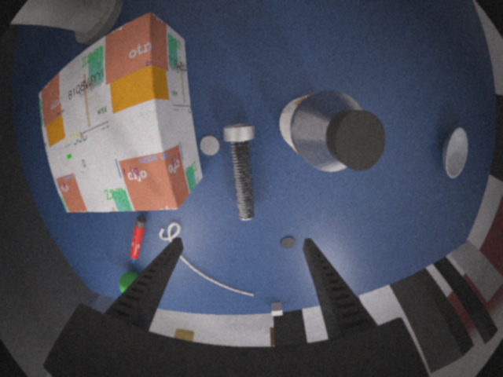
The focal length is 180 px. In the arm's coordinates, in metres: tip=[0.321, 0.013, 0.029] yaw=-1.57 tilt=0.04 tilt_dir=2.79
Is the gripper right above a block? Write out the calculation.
Block: pixel (277, 309)
Where the gripper would land: (246, 198)
Gap right in the picture ≈ 0.053 m
Gap up in the picture ≈ -0.251 m
Picture right, in the arm's axes = (cos(yaw), sin(yaw)) = (cos(-1.57), sin(-1.57)) = (0.001, -1.000)
Picture up, in the arm's axes = (-sin(yaw), cos(yaw)) = (1.000, 0.001)
Move = gap right × picture right + gap up × picture up = 0.053 × (0.001, -1.000) + (-0.251) × (1.000, 0.001) = (-0.251, -0.053) m
Target = tip + move = (0.321, 0.013) + (-0.251, -0.053) = (0.070, -0.040) m
Distance to move = √((-0.251)² + (-0.053)²) = 0.257 m
Lined up (within 0.02 m)? 0.257 ≥ 0.02, so no
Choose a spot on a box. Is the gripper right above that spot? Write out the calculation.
Box: pixel (122, 122)
Where the gripper would land: (246, 198)
Gap right in the picture ≈ -0.094 m
Gap up in the picture ≈ 0.092 m
Picture right, in the arm's axes = (cos(yaw), sin(yaw)) = (cos(-1.57), sin(-1.57)) = (0.001, -1.000)
Picture up, in the arm's axes = (-sin(yaw), cos(yaw)) = (1.000, 0.001)
Move = gap right × picture right + gap up × picture up = -0.094 × (0.001, -1.000) + 0.092 × (1.000, 0.001) = (0.092, 0.094) m
Target = tip + move = (0.321, 0.013) + (0.092, 0.094) = (0.413, 0.107) m
Distance to move = √(0.092² + 0.094²) = 0.132 m
Lined up (within 0.02 m)? 0.132 ≥ 0.02, so no
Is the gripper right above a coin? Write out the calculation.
Coin: pixel (210, 145)
Where the gripper would land: (246, 198)
Gap right in the picture ≈ -0.041 m
Gap up in the picture ≈ 0.054 m
Picture right, in the arm's axes = (cos(yaw), sin(yaw)) = (cos(-1.57), sin(-1.57)) = (0.001, -1.000)
Picture up, in the arm's axes = (-sin(yaw), cos(yaw)) = (1.000, 0.001)
Move = gap right × picture right + gap up × picture up = -0.041 × (0.001, -1.000) + 0.054 × (1.000, 0.001) = (0.054, 0.041) m
Target = tip + move = (0.321, 0.013) + (0.054, 0.041) = (0.375, 0.054) m
Distance to move = √(0.054² + 0.041²) = 0.068 m
Lined up (within 0.02 m)? 0.068 ≥ 0.02, so no
